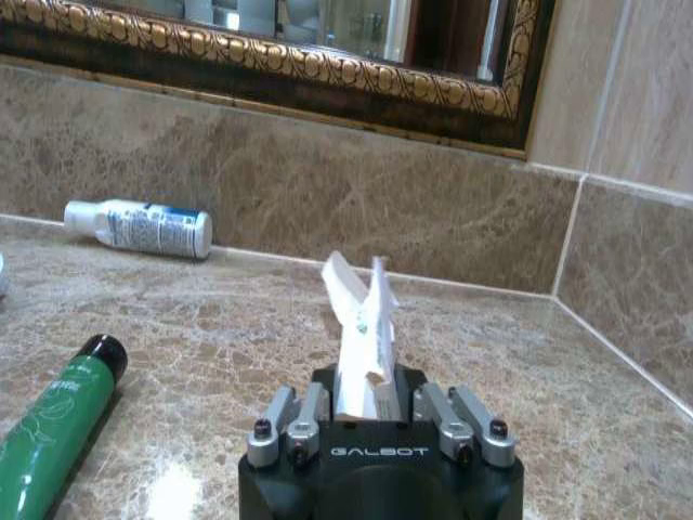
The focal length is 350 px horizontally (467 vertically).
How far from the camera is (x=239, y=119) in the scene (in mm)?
389

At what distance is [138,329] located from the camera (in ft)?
0.857

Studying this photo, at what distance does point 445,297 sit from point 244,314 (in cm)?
22.3

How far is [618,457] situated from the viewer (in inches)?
8.87

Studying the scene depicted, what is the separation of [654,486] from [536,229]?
0.264m

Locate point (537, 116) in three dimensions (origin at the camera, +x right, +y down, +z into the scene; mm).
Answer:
(220, -132, 410)

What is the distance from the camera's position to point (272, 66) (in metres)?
0.368

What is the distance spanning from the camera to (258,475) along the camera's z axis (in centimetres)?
11.6

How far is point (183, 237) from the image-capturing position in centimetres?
36.4

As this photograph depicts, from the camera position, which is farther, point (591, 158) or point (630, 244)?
point (591, 158)

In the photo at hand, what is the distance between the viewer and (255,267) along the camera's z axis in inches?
15.42

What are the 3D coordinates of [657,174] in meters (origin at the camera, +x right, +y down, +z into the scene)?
(0.299, -0.067, 0.339)

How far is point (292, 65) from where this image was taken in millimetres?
368

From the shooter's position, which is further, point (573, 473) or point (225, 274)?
point (225, 274)

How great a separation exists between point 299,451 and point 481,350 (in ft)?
0.780

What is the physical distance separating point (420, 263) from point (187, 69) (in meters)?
0.308

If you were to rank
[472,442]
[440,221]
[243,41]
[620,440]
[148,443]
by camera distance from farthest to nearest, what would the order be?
[440,221]
[243,41]
[620,440]
[148,443]
[472,442]
